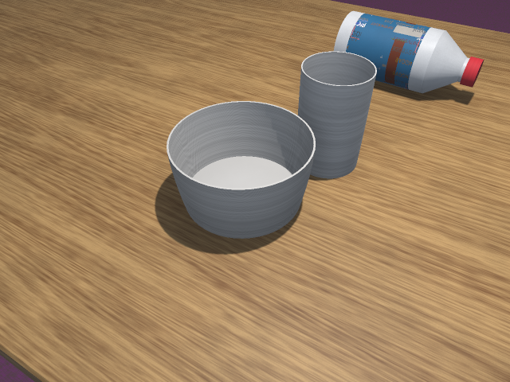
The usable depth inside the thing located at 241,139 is 55 millimetres.
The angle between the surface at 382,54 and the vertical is 17 degrees.
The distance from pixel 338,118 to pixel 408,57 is 174 millimetres.
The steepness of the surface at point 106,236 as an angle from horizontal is 0 degrees.
